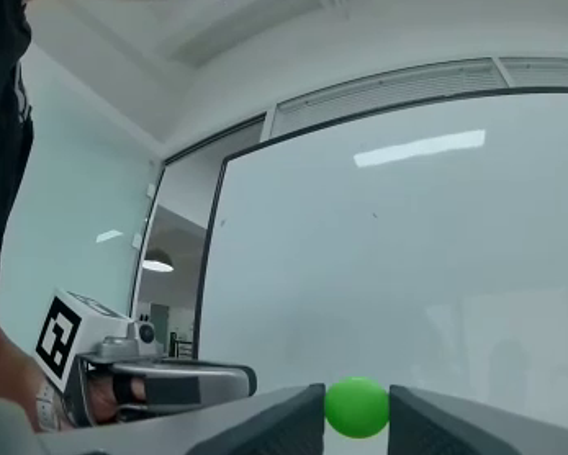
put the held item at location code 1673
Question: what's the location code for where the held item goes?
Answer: 1673

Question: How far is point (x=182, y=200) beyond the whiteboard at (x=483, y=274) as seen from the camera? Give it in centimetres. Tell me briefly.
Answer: Close to 181.8cm.

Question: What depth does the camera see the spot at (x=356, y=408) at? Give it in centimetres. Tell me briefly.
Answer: About 8.0cm.

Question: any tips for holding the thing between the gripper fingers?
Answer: grip it gently so it doesn't slip out

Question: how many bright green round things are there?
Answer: there's just one.

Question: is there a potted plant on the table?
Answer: no, there's no potted plant in view.

